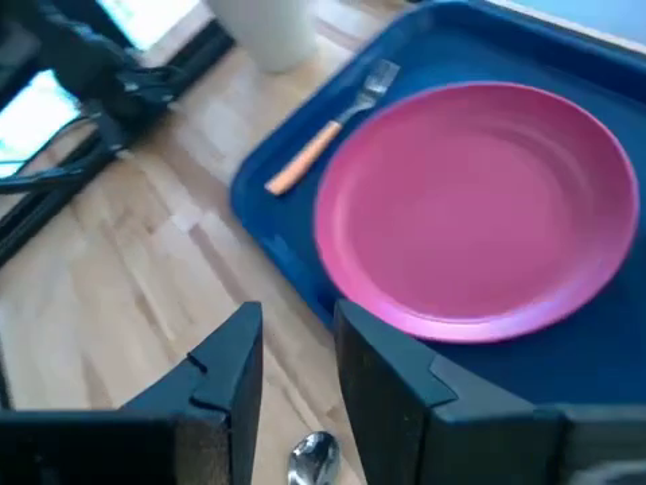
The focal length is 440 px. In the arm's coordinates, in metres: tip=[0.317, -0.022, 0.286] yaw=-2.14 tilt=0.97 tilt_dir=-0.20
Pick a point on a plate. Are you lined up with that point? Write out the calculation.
Plate: at (478, 196)
Going straight down, the gripper lands at: (449, 435)
Gap right in the image ≈ 0.065 m
Gap up in the image ≈ 0.197 m
Image right, in the arm's axes = (cos(yaw), sin(yaw)) = (cos(-2.14), sin(-2.14)) = (-0.539, -0.842)
Image up, in the arm's axes = (-sin(yaw), cos(yaw)) = (0.842, -0.539)
Move = gap right · image right + gap up · image up = 0.065 · (-0.539, -0.842) + 0.197 · (0.842, -0.539) = (0.131, -0.161) m
Goal = tip + move = (0.317, -0.022) + (0.131, -0.161) = (0.448, -0.183) m
Length of the move = √(0.131² + (-0.161)²) = 0.208 m
Lined up (within 0.02 m)? 0.208 ≥ 0.02, so no
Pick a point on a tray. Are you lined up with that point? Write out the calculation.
Tray: at (607, 357)
Going straight down, the gripper lands at: (449, 435)
Gap right in the image ≈ 0.119 m
Gap up in the image ≈ 0.046 m
Image right, in the arm's axes = (cos(yaw), sin(yaw)) = (cos(-2.14), sin(-2.14)) = (-0.539, -0.842)
Image up, in the arm's axes = (-sin(yaw), cos(yaw)) = (0.842, -0.539)
Move = gap right · image right + gap up · image up = 0.119 · (-0.539, -0.842) + 0.046 · (0.842, -0.539) = (-0.025, -0.125) m
Goal = tip + move = (0.317, -0.022) + (-0.025, -0.125) = (0.292, -0.147) m
Length of the move = √((-0.025)² + (-0.125)²) = 0.127 m
Lined up (within 0.02 m)? 0.127 ≥ 0.02, so no
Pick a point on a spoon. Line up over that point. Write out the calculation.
Spoon: at (314, 457)
Going straight down, the gripper lands at: (449, 435)
Gap right in the image ≈ -0.110 m
Gap up in the image ≈ -0.013 m
Image right, in the arm's axes = (cos(yaw), sin(yaw)) = (cos(-2.14), sin(-2.14)) = (-0.539, -0.842)
Image up, in the arm's axes = (-sin(yaw), cos(yaw)) = (0.842, -0.539)
Move = gap right · image right + gap up · image up = -0.110 · (-0.539, -0.842) + (-0.013) · (0.842, -0.539) = (0.048, 0.100) m
Goal = tip + move = (0.317, -0.022) + (0.048, 0.100) = (0.365, 0.078) m
Length of the move = √(0.048² + 0.100²) = 0.111 m
Lined up before moving (within 0.02 m)? 0.111 ≥ 0.02, so no
